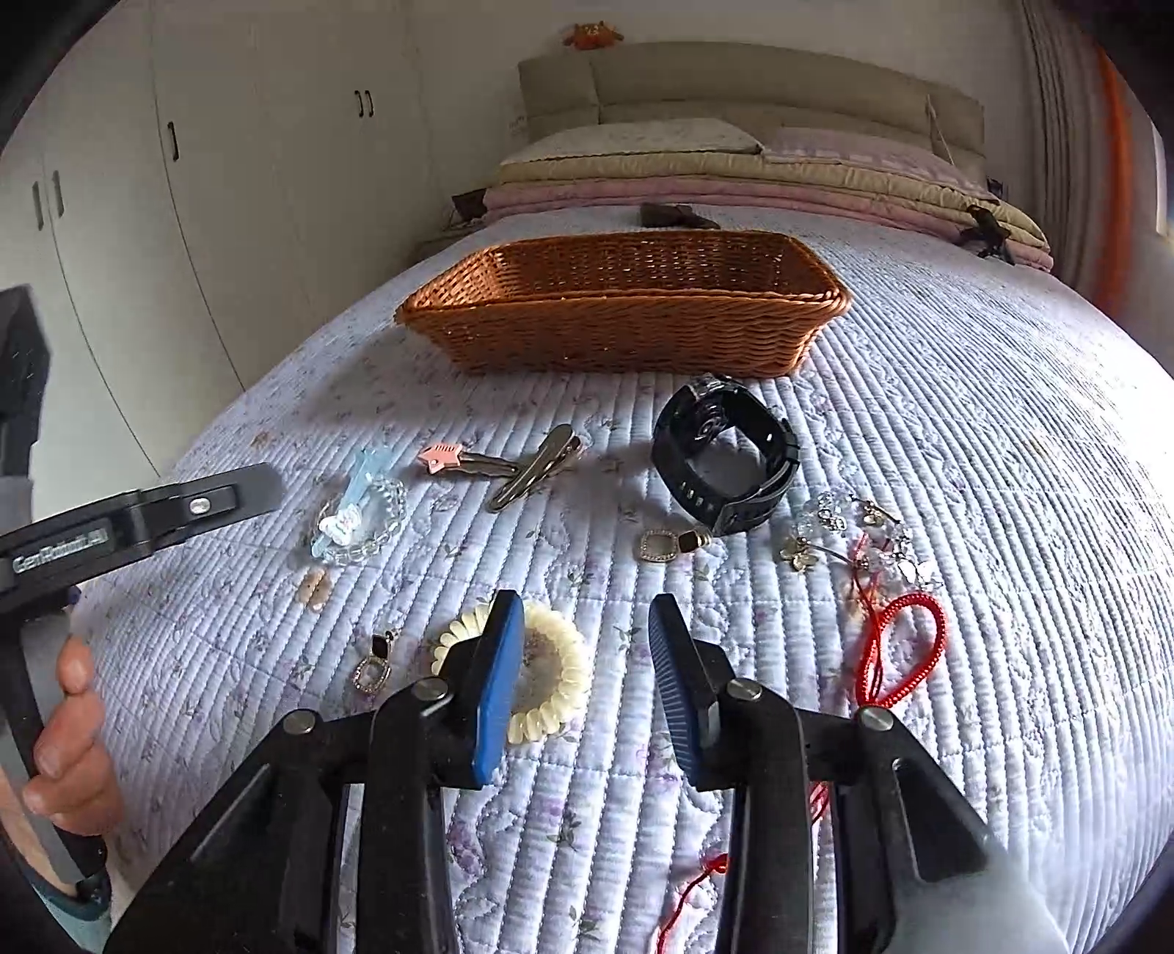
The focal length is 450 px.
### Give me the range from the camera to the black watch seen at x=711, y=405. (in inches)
Maybe 7.6 inches.

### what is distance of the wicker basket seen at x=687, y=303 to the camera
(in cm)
It's 21.2 centimetres away.

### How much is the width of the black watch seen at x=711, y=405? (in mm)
Approximately 61 millimetres.

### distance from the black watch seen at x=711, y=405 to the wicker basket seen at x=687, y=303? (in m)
Roughly 0.061 metres in a straight line.

